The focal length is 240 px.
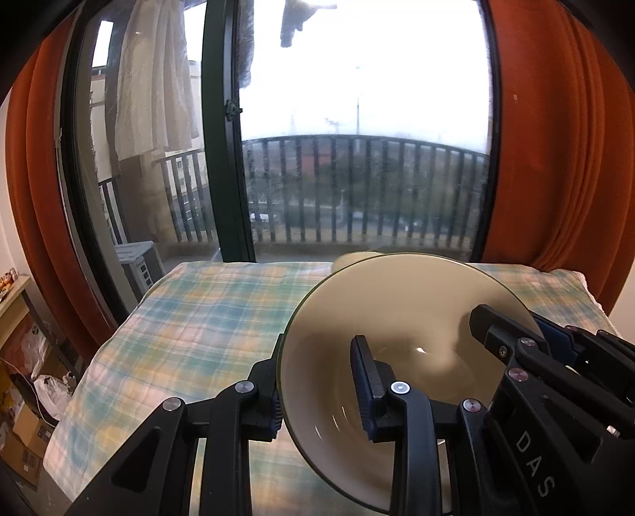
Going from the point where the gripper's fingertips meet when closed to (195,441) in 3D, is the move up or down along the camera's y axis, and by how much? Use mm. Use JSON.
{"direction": "down", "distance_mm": 21}

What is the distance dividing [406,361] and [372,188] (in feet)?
1.820

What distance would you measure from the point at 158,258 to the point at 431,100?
1598 mm

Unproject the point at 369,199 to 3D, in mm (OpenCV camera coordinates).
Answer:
(131, -207, 621)

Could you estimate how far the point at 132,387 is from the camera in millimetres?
244

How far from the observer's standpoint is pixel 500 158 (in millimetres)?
392

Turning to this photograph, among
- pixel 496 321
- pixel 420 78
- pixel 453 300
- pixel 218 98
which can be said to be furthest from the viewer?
pixel 218 98

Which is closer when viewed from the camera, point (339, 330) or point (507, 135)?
point (339, 330)

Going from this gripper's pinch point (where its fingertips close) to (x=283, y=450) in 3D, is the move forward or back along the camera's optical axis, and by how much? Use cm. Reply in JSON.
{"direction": "forward", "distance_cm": 7.3}

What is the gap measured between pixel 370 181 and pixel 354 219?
0.116 meters

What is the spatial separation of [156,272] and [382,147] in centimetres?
152.0

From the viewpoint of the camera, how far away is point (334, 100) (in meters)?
0.478

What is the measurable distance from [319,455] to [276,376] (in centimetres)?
3.2

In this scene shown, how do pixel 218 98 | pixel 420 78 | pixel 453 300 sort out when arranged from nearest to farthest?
pixel 453 300
pixel 420 78
pixel 218 98

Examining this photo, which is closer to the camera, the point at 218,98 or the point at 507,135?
the point at 507,135

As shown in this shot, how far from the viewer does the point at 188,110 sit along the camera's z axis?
24.64 inches

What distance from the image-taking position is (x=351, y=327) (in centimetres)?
12.6

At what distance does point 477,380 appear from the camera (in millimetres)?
110

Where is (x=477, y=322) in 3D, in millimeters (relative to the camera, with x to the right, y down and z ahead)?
(83, 24, 109)

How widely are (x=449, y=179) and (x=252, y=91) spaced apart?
569 mm

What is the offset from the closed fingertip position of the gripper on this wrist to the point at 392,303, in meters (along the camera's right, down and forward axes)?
(0.041, -0.020, 0.002)

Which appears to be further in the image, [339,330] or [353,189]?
[353,189]

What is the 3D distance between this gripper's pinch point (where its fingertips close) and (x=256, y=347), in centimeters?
22.6

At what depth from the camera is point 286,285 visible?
456 mm

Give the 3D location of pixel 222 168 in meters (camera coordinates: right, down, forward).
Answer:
(-0.245, -0.272, 0.536)

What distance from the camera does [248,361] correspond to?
305mm

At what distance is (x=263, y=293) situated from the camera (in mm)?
436
